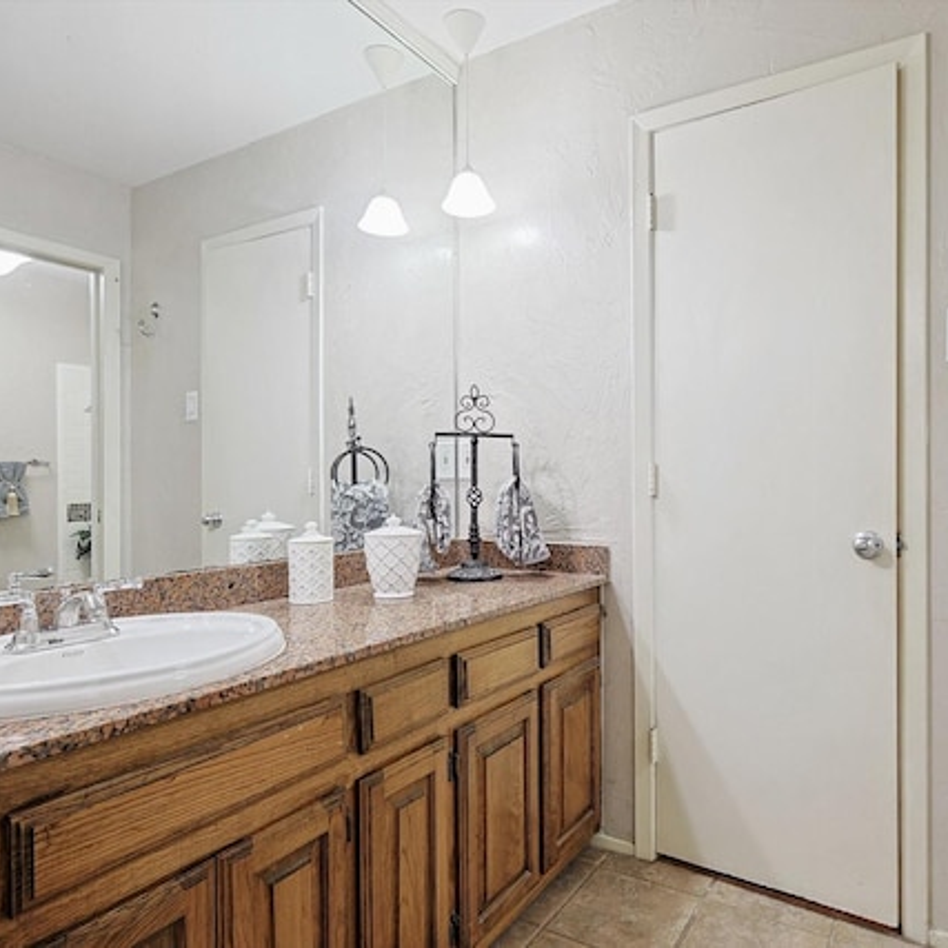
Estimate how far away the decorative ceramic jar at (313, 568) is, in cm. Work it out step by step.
Endpoints: (309, 521), (311, 605)
Physical size ≈ 19.6 cm
Apparent size = √((311 − 309)² + (605 − 521)²) = 84 px
Focal length ≈ 730 px
Distance from the camera = focal length × physical size ÷ apparent size = 730 × 19.6 ÷ 84 = 170.3 cm
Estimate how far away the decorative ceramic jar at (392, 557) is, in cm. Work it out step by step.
Endpoints: (393, 515), (393, 600)
Physical size ≈ 20.5 cm
Apparent size = 600 − 515 = 85 px
Distance from the camera = focal length × physical size ÷ apparent size = 730 × 20.5 ÷ 85 = 176.1 cm
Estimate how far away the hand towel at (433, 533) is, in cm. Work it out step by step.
Endpoints: (431, 485), (437, 568)
Physical size ≈ 25.3 cm
Apparent size = √((437 − 431)² + (568 − 485)²) = 83 px
Distance from the camera = focal length × physical size ÷ apparent size = 730 × 25.3 ÷ 83 = 222.5 cm
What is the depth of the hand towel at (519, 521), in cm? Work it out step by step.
Endpoints: (509, 481), (536, 565)
Physical size ≈ 25.5 cm
Apparent size = √((536 − 509)² + (565 − 481)²) = 88 px
Distance from the camera = focal length × physical size ÷ apparent size = 730 × 25.5 ÷ 88 = 211.5 cm
